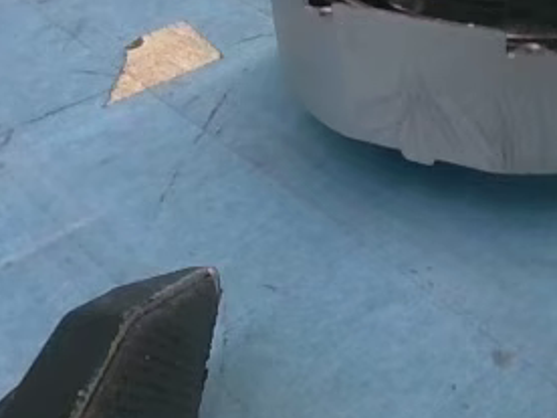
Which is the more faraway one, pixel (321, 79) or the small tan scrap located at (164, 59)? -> The small tan scrap located at (164, 59).
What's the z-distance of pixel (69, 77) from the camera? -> 19.0 centimeters.
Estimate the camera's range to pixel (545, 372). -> 10.8 centimeters.
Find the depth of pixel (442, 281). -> 12.4 centimeters.
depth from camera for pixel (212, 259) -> 13.5 centimeters.
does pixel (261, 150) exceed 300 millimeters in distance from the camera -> No.
